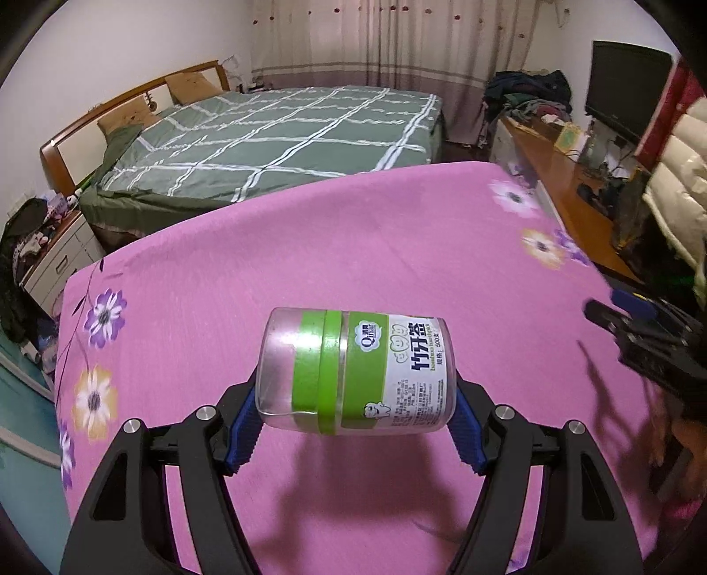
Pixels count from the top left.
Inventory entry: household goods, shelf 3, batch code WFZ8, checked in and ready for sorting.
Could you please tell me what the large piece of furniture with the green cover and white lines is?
A bed.

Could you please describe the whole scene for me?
A black gripper holds a clear plastic container with a green and white label above a pink surface decorated with flowers. Behind it is a bedroom with a green bed patterned with white lines, pale curtains and a dark flat screen. Part of another black gripper is visible at the right edge.

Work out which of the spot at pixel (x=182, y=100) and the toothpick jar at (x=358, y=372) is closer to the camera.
The nearer one is the toothpick jar at (x=358, y=372).

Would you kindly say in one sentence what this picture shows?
The picture shows a gripper holding a labelled plastic container over a pink floral surface in a bedroom.

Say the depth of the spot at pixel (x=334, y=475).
The spot at pixel (x=334, y=475) sits about 0.133 m away.

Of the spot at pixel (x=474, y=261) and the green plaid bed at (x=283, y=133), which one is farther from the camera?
The green plaid bed at (x=283, y=133) is further.

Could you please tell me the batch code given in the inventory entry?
The batch code is WFZ8.

